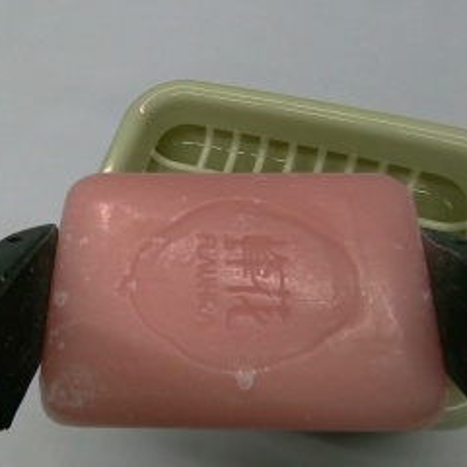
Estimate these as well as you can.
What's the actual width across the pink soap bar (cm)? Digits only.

4.9

